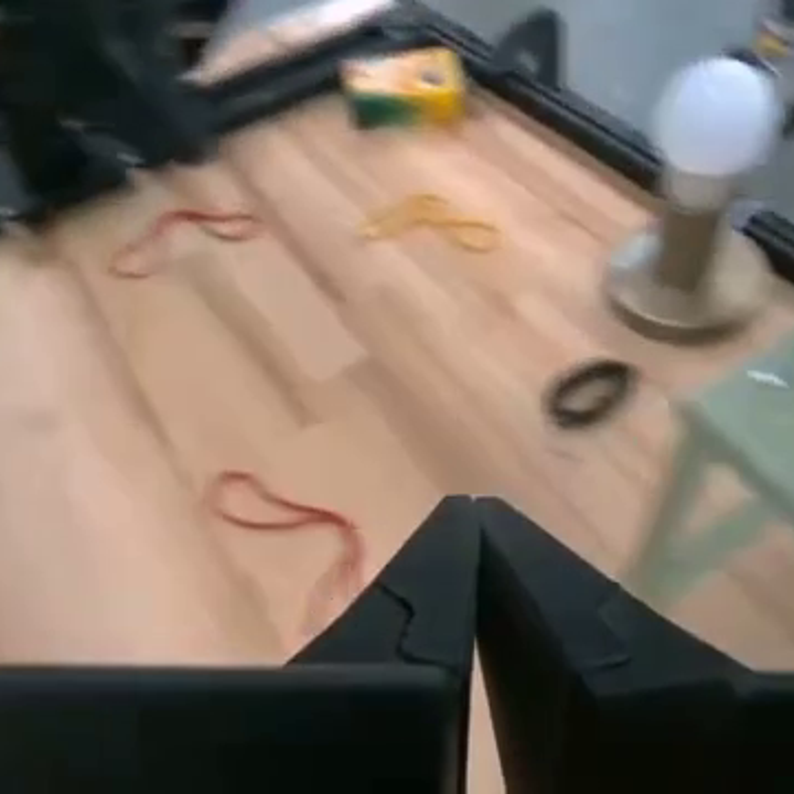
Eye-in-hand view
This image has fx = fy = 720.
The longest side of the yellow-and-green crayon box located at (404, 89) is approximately 10 cm.
